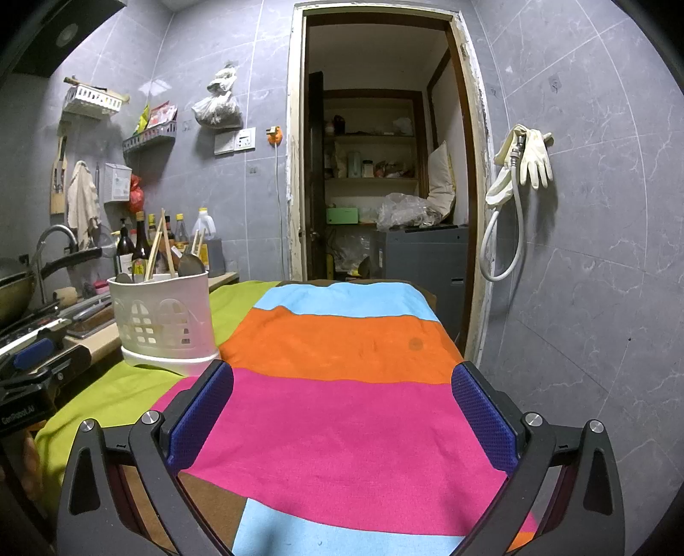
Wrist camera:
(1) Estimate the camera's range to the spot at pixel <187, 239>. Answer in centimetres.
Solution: 92.8
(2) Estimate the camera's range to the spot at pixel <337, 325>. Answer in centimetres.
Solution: 44.6
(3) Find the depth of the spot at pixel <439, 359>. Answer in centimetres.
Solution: 32.1
